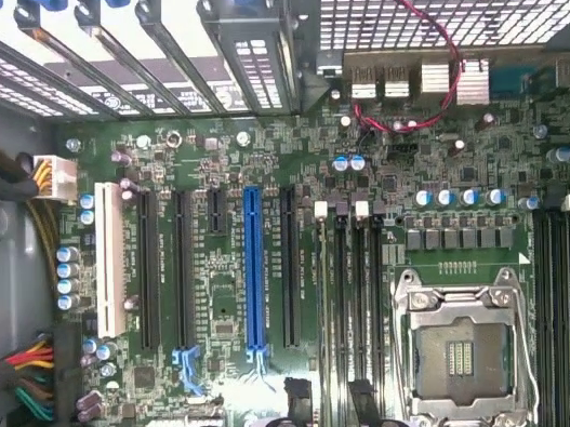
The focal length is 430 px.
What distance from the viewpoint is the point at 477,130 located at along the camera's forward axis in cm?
24.0

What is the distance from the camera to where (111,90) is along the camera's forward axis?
0.694ft

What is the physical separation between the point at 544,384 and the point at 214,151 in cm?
23.1

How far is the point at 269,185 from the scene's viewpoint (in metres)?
0.249

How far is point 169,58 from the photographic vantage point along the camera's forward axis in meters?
0.176

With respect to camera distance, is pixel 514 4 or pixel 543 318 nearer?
pixel 514 4

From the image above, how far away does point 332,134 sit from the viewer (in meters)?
0.248

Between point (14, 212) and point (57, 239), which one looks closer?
point (14, 212)

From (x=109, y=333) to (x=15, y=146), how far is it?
112mm

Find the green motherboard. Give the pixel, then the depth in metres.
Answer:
(222, 296), 0.247 metres

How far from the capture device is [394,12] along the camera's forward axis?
0.175 meters

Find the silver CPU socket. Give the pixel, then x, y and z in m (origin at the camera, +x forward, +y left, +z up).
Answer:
(462, 348), at (0.232, -0.101, -0.077)

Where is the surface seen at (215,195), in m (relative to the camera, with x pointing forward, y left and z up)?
(0.243, 0.038, 0.010)

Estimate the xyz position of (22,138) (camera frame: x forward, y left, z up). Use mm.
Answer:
(239, 142, 40)

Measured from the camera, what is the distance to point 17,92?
209mm

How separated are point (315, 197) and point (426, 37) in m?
0.100

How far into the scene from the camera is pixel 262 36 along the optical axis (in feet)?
0.503

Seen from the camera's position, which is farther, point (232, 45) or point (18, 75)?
point (18, 75)

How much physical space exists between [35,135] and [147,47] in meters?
0.126
